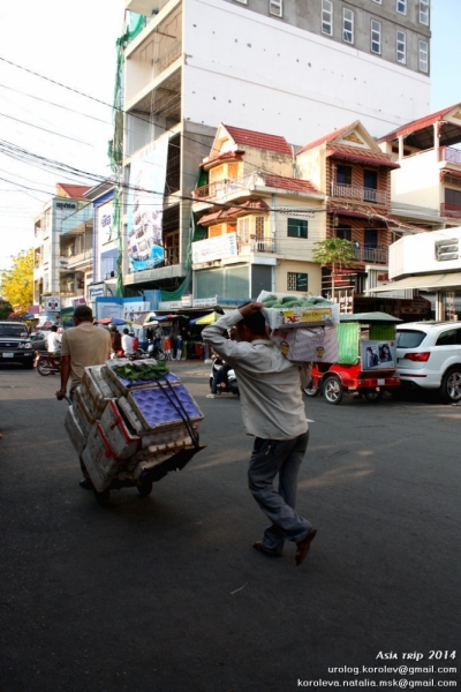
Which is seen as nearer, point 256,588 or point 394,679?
point 394,679

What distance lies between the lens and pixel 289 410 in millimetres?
3971

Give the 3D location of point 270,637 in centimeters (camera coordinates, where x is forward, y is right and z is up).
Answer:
(301, 21, -152)

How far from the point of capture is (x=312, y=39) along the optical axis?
4319cm

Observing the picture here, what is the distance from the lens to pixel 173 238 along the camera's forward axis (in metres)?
41.3

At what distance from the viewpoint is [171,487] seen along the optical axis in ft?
19.4

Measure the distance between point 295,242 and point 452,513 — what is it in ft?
95.6

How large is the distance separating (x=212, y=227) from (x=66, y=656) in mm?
34421

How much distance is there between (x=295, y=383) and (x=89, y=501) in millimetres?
2556

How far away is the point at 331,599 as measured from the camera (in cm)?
345

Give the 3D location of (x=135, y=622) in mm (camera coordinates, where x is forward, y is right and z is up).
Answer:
(3154, -521, -1513)

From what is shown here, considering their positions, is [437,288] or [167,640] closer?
[167,640]

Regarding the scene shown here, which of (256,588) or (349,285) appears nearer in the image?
(256,588)

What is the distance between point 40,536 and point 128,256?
132 ft

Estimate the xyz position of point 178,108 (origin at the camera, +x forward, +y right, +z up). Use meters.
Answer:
(42.25, -3.85, 17.39)

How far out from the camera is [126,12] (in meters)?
45.1

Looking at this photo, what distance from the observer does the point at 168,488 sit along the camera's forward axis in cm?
588

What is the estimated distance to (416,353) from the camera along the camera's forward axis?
12.9 metres

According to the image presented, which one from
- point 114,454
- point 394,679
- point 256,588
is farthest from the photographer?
point 114,454

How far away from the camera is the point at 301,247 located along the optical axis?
33469 millimetres

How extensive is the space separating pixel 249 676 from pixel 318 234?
108 ft

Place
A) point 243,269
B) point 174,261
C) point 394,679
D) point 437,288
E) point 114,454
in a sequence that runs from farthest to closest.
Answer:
1. point 174,261
2. point 243,269
3. point 437,288
4. point 114,454
5. point 394,679

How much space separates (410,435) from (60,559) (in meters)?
6.55
